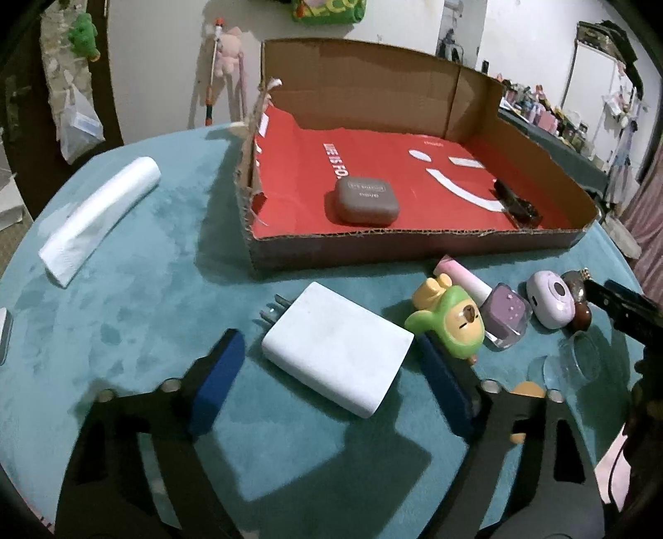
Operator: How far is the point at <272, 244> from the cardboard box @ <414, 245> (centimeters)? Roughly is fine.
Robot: Roughly 8 centimeters.
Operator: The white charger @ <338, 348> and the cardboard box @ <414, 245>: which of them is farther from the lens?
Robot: The cardboard box, it's more distant.
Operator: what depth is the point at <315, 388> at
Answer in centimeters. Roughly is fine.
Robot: Somewhere near 10 centimeters.
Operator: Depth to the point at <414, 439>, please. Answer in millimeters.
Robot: Estimated at 97 millimeters.
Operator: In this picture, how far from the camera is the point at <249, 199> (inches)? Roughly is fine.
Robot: 4 inches from the camera.
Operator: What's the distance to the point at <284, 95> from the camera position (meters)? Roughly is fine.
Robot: The depth is 0.28 meters.
